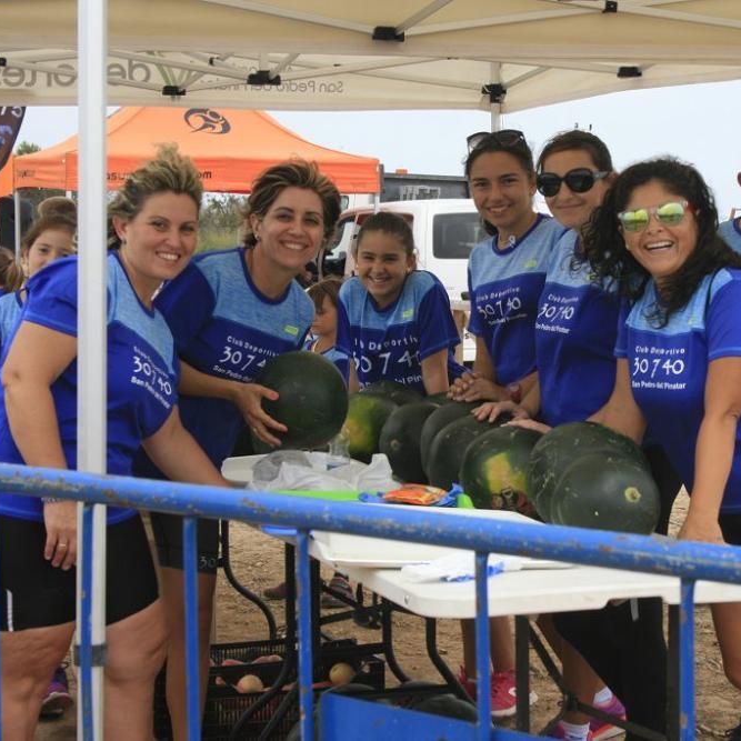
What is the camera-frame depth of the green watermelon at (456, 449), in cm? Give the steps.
Edge pixels: (475, 418), (429, 483)
Actual size parallel to the image plane ~ 25.1 cm
Size in the image = sqrt((475 - 429)**2 + (483 - 418)**2) = 80 px
Focal length ~ 1220 px
Distance = focal length * actual size / size in the image = 1220 * 25.1 / 80 = 382.8 cm
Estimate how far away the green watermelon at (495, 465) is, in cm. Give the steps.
Edge pixels: (503, 424), (503, 510)
Actual size parallel to the image plane ~ 25.1 cm
Size in the image = 510 - 424 = 86 px
Distance = focal length * actual size / size in the image = 1220 * 25.1 / 86 = 356.1 cm
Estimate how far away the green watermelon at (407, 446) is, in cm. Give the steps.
Edge pixels: (421, 399), (408, 483)
Actual size parallel to the image plane ~ 28.8 cm
Size in the image = sqrt((421 - 408)**2 + (483 - 399)**2) = 85 px
Distance = focal length * actual size / size in the image = 1220 * 28.8 / 85 = 413.4 cm
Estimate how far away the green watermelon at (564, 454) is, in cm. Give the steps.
Edge pixels: (533, 506), (635, 442)
Actual size parallel to the image plane ~ 32.2 cm
Size in the image = sqrt((635 - 533)**2 + (506 - 442)**2) = 120 px
Distance = focal length * actual size / size in the image = 1220 * 32.2 / 120 = 327.4 cm
